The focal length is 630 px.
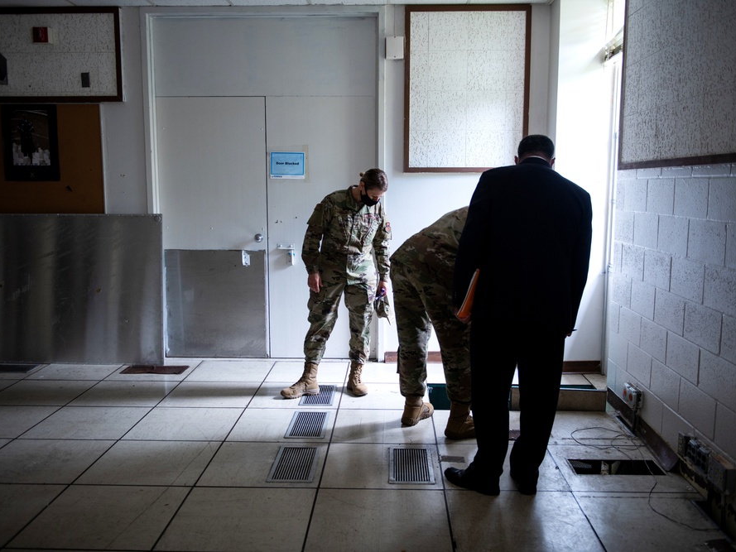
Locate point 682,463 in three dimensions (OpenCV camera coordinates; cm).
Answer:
(142, 85, 285)

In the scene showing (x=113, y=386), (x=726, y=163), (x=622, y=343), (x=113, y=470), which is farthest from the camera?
(x=113, y=386)

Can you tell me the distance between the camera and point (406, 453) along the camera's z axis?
10.2 feet

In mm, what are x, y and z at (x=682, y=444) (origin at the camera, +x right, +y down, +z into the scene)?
(1356, 724, 2723)

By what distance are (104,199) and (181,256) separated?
2.31 ft

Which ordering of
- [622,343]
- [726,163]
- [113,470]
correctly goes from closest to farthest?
1. [726,163]
2. [113,470]
3. [622,343]

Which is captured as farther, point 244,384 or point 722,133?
point 244,384

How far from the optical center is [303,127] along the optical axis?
469 cm

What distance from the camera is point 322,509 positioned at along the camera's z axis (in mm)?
2593

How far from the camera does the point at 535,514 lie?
2543mm

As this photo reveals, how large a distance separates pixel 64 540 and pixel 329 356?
8.82ft

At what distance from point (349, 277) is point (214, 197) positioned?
1473mm

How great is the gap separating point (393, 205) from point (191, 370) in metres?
1.90

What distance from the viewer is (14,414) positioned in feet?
12.2

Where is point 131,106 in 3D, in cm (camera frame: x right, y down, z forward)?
(-175, -125, 469)

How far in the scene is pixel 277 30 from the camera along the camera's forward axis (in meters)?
4.61

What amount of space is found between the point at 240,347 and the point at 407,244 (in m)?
2.24

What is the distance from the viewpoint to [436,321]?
308 cm

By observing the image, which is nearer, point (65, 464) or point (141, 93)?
point (65, 464)

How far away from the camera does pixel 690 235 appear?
8.95 ft

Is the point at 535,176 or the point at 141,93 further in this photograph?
the point at 141,93

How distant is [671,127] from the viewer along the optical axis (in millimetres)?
2883

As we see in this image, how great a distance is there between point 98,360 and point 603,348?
3716mm
